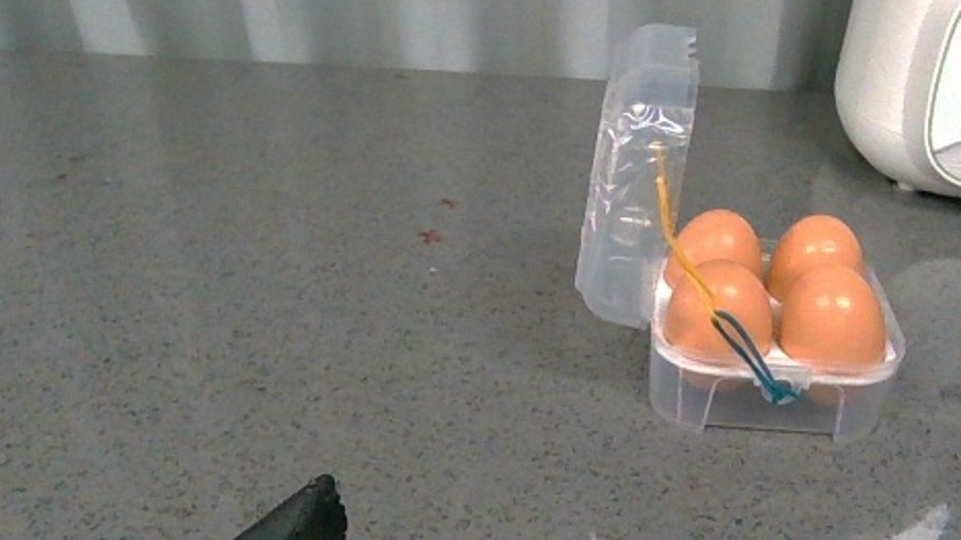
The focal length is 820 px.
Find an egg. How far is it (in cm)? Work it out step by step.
Position in the image: (818, 241)
Endpoints: (771, 268), (853, 235)
Size in the image = √((853 − 771)² + (268 − 235)²) = 88 px
True size ≈ 3.7 cm
Distance = focal length × true size ÷ size in the image = 820 × 3.7 ÷ 88 = 34.5 cm
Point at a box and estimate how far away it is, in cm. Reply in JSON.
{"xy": [649, 107], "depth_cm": 26.9}
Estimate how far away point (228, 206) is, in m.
0.484
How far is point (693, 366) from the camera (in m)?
0.311
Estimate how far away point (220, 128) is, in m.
0.598
